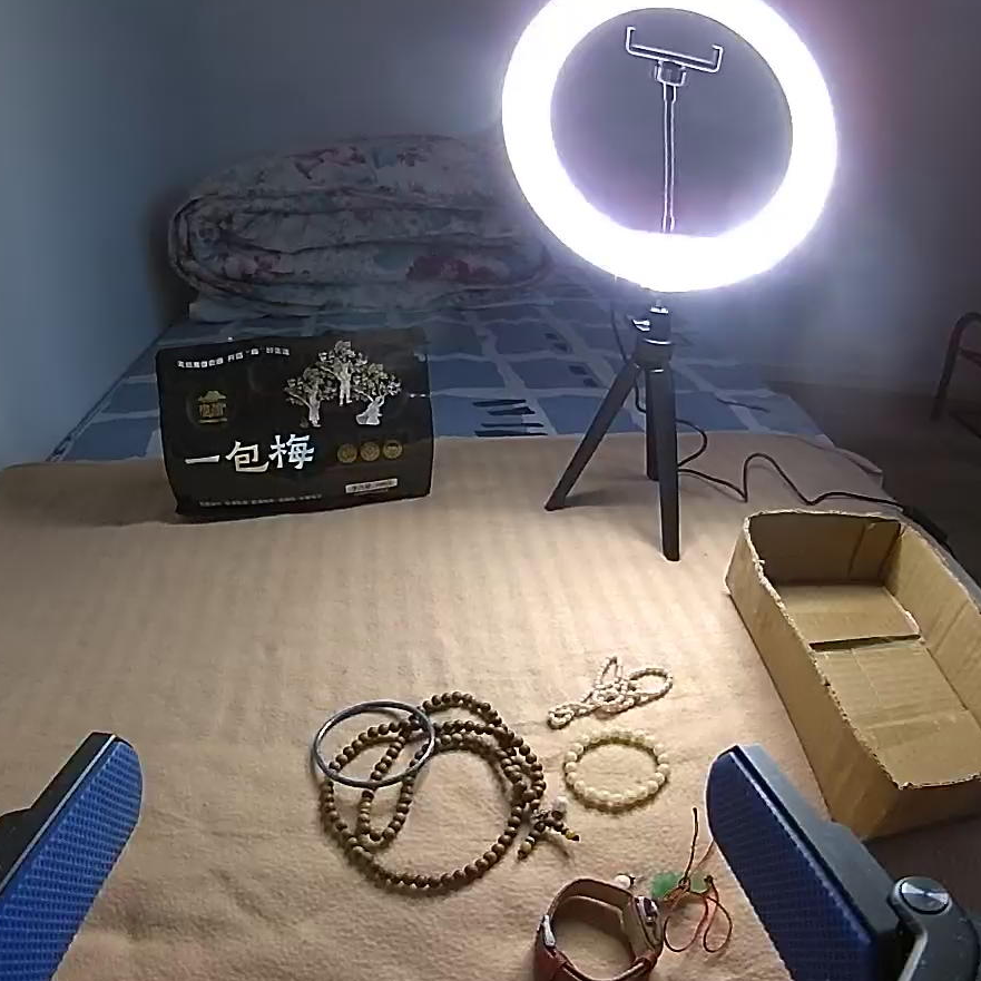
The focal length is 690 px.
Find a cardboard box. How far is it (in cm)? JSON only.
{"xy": [905, 693], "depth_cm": 39.2}
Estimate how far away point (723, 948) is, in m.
0.271
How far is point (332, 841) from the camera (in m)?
0.338
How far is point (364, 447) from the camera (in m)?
0.599
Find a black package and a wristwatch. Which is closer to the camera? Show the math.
Black package: at (287, 421), depth ≈ 58.1 cm
Wristwatch: at (639, 924), depth ≈ 27.9 cm
Depths: 27.9 < 58.1
Closer: wristwatch
